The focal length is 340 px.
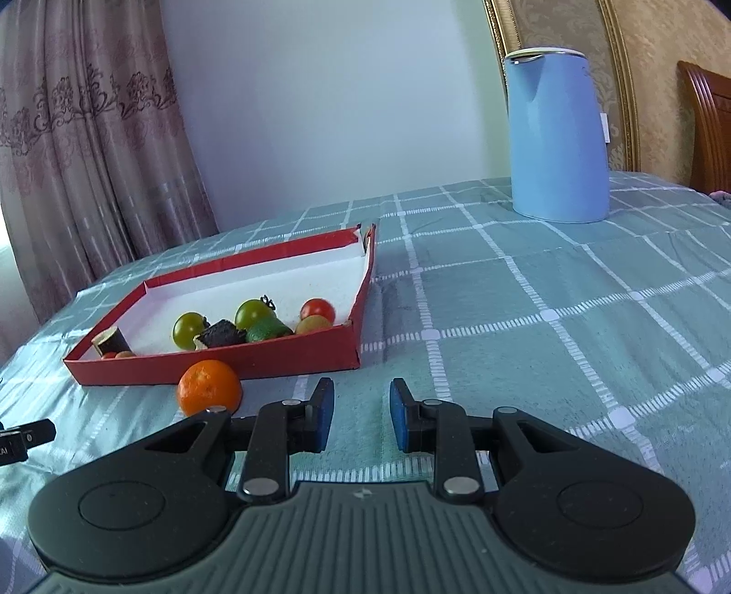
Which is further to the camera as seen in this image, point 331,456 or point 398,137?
point 398,137

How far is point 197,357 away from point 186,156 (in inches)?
53.67

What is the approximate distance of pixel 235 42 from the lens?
3.117 ft

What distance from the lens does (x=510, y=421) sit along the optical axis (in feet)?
0.260

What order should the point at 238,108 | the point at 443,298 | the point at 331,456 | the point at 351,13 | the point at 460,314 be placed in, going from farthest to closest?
the point at 238,108 → the point at 351,13 → the point at 443,298 → the point at 460,314 → the point at 331,456

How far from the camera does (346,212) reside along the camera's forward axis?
1.978 feet

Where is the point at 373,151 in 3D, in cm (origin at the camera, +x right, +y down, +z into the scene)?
(4.2, -51.1, 106.2)

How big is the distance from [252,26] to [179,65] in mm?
388

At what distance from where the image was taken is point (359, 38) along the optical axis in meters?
0.867

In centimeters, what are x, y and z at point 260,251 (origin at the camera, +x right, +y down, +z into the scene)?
(-12.0, -6.2, 39.0)

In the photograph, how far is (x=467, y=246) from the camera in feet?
1.182

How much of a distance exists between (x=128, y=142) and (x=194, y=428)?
1.298 m

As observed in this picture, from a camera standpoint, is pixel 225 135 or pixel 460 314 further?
pixel 225 135

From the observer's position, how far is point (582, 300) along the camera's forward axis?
229 millimetres

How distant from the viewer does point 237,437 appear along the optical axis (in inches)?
3.32

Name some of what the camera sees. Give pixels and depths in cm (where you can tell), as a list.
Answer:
- red tomato (318, 308): 26.2 cm
- orange (209, 387): 19.2 cm
- blue kettle (558, 137): 33.3 cm
- wooden chair (706, 123)

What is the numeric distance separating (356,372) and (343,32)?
3.759 feet

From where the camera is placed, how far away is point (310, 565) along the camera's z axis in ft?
0.127
